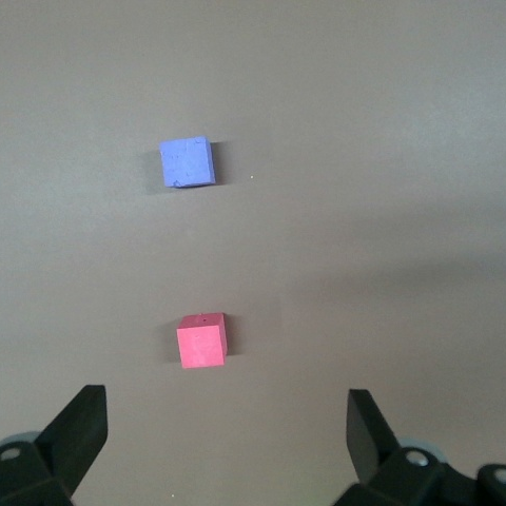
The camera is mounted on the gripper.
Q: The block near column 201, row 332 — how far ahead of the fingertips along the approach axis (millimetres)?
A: Something like 395 millimeters.
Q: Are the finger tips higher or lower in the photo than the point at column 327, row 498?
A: In the photo, the finger tips appear higher than the point at column 327, row 498.
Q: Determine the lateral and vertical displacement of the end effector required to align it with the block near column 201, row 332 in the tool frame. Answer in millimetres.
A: It's 61 millimeters to the left and 76 millimeters down.
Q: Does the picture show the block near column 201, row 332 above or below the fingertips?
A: The block near column 201, row 332 appears above the fingertips in the picture.
